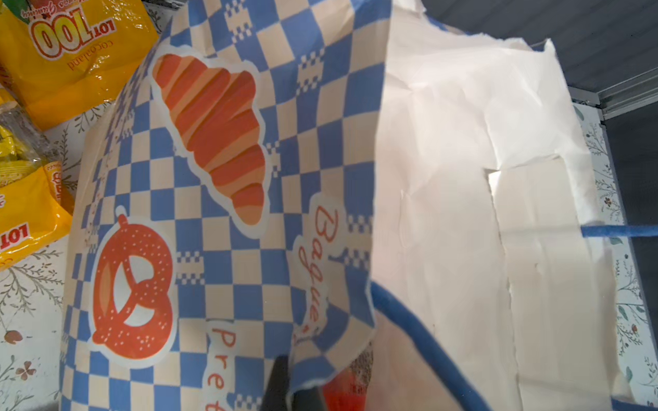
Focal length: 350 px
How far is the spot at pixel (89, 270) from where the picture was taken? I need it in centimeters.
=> 15.6 cm.
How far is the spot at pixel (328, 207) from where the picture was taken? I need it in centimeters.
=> 9.1 cm.
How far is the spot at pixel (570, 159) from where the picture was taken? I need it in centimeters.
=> 19.5 cm.
